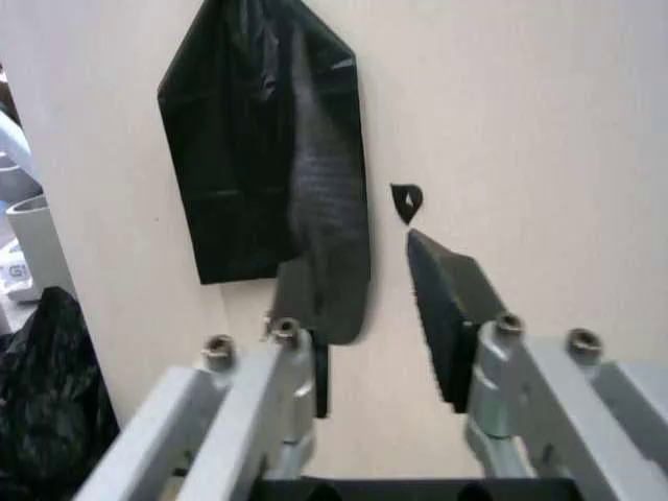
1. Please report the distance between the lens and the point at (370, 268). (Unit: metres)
0.514 m
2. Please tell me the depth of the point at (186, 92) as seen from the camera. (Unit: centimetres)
48.9 cm
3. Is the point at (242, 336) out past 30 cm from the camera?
yes
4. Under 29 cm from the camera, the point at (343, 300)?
no
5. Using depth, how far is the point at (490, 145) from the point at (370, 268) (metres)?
0.207 m
